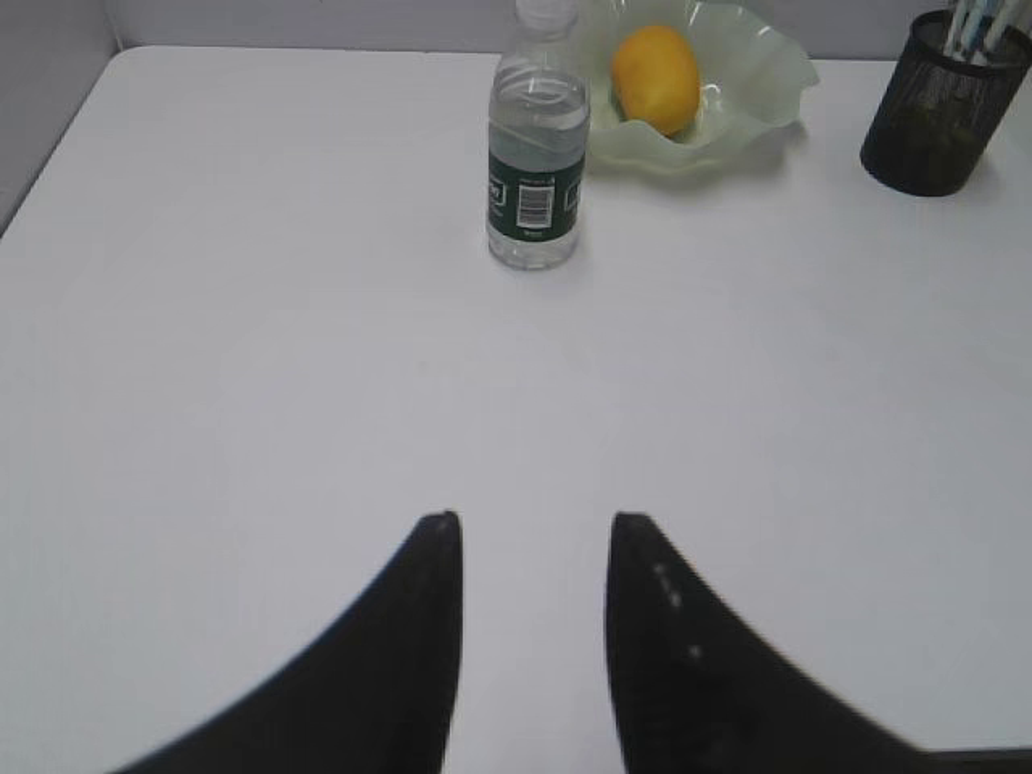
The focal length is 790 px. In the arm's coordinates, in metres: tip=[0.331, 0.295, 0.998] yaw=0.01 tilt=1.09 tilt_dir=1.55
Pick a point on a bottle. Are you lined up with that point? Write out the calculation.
Bottle: at (536, 147)
Spot straight below the gripper: below the image
Gap right in the image: about 0.016 m
Gap up in the image: about 0.325 m
Image right, in the arm's axes = (cos(yaw), sin(yaw)) = (cos(0.01), sin(0.01)) = (1.000, 0.010)
Image up, in the arm's axes = (-sin(yaw), cos(yaw)) = (-0.010, 1.000)
Move = gap right * image right + gap up * image up = 0.016 * (1.000, 0.010) + 0.325 * (-0.010, 1.000) = (0.013, 0.325) m
Target = tip + move = (0.331, 0.295) + (0.013, 0.325) = (0.344, 0.620) m
Distance to move = sqrt(0.013^2 + 0.325^2) = 0.325 m
Lined up (within 0.02 m)? 0.325 >= 0.02, so no
